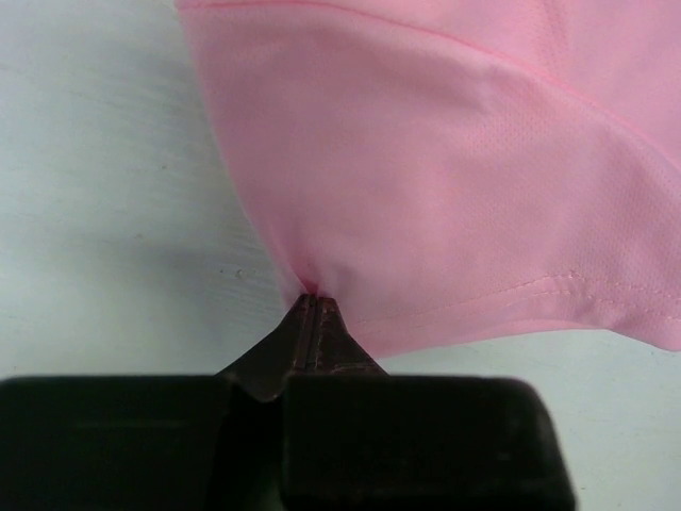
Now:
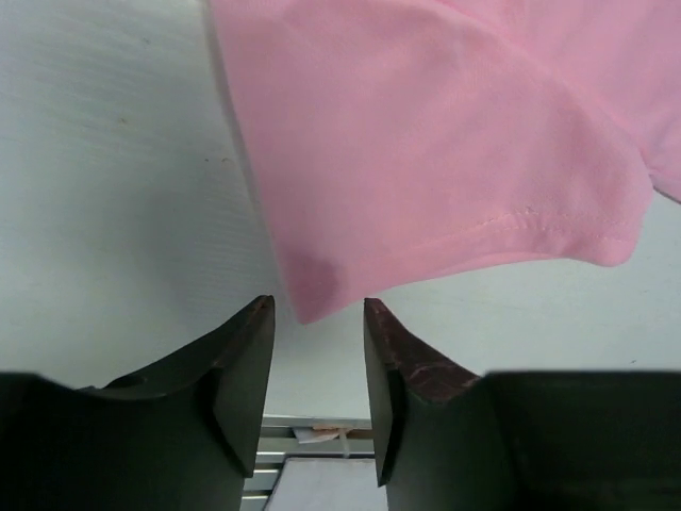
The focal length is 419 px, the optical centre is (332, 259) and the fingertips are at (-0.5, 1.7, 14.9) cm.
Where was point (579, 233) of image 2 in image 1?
[635, 307]
